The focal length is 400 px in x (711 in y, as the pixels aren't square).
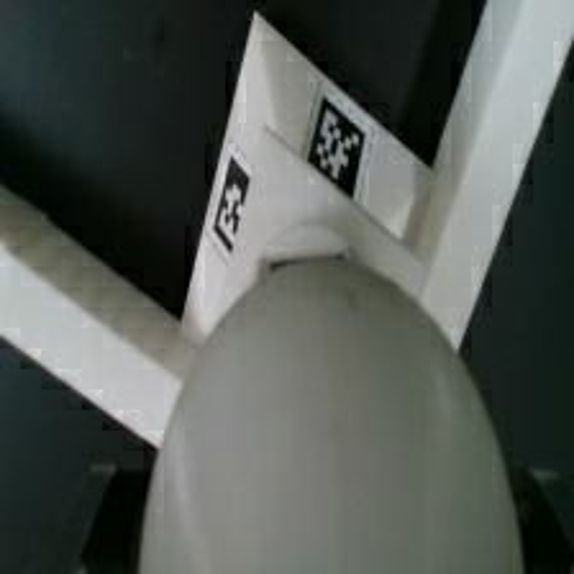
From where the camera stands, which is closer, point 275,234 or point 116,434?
point 275,234

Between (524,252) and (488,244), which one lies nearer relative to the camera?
(488,244)

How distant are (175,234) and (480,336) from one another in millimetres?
148

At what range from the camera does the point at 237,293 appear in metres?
0.128

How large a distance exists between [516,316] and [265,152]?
141 millimetres

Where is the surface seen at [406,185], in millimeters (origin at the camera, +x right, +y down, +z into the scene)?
(49, -23, 171)

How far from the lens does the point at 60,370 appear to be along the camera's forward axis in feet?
0.542

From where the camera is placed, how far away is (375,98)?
0.583 feet

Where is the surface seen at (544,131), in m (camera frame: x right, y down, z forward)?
(0.113, -0.038, 0.180)

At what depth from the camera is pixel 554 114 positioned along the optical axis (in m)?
0.179

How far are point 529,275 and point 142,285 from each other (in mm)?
183

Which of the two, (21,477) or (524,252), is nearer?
(524,252)

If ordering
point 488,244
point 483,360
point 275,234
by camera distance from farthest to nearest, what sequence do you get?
point 483,360, point 488,244, point 275,234

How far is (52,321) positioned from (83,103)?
5.5 cm

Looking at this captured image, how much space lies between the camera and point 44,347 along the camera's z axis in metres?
0.164

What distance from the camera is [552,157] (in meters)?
0.182

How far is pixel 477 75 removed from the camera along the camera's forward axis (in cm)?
16.2

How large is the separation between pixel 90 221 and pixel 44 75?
3.9cm

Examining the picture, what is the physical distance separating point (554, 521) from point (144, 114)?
0.548ft

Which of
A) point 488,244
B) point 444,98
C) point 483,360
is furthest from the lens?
point 483,360

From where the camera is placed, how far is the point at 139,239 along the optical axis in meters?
0.188

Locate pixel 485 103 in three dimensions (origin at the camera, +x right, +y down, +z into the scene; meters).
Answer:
(0.072, -0.037, 0.150)

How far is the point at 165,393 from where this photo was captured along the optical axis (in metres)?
0.167
